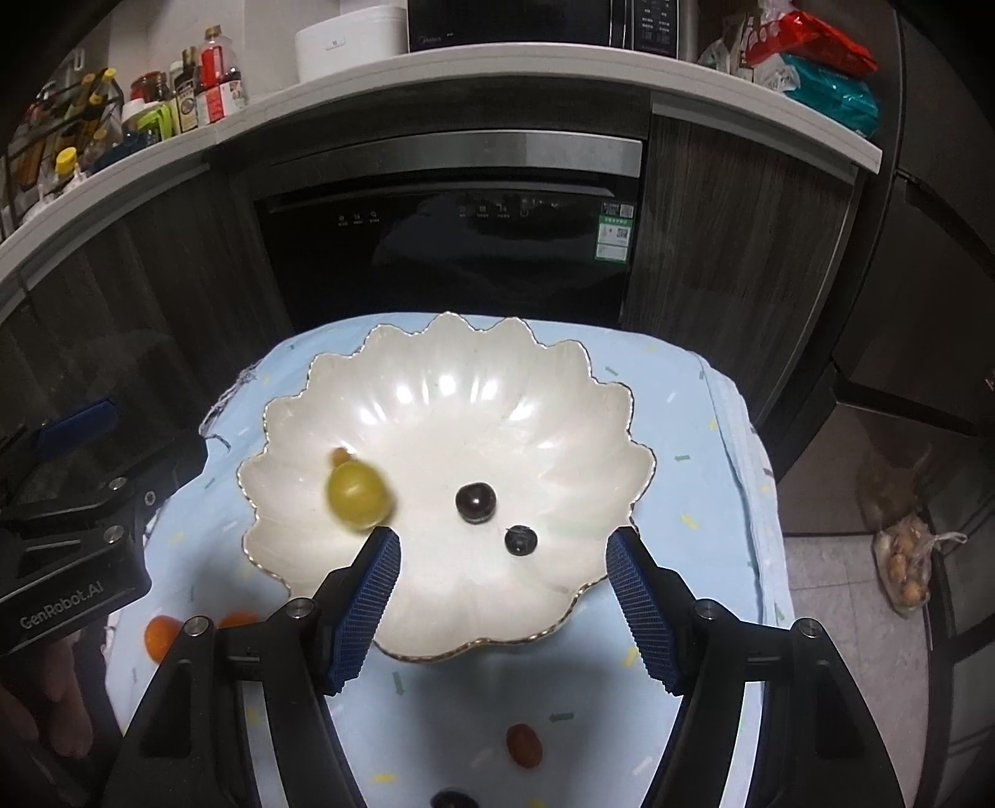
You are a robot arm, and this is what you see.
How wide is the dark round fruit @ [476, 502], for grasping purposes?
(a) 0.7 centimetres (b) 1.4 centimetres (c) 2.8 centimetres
c
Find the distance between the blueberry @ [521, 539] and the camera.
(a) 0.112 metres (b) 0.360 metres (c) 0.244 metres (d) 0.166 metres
c
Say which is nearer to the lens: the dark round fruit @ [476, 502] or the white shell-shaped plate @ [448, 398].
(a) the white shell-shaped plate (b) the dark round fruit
b
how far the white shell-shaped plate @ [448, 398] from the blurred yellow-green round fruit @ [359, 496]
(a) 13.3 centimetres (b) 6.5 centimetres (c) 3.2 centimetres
a
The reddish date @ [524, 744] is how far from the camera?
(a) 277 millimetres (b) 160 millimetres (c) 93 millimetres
b
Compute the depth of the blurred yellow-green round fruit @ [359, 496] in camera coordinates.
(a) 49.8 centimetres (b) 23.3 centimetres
b
